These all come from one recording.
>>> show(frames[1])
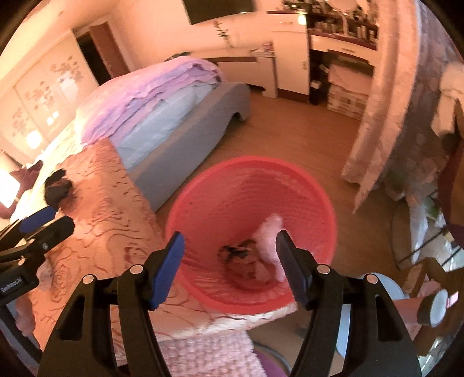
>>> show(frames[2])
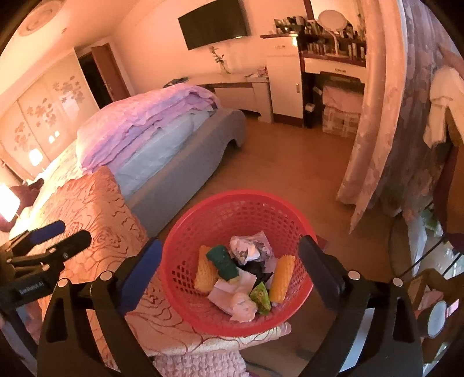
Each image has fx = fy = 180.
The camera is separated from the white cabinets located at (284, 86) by 116.6 cm.
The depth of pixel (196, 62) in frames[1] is 82.9 cm.
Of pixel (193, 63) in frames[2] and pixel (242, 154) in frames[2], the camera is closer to pixel (242, 154) in frames[2].
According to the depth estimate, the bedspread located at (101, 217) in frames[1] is 19.0 cm from the camera.
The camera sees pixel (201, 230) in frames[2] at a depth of 28.4 cm.
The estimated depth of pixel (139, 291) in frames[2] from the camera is 7.6 cm.
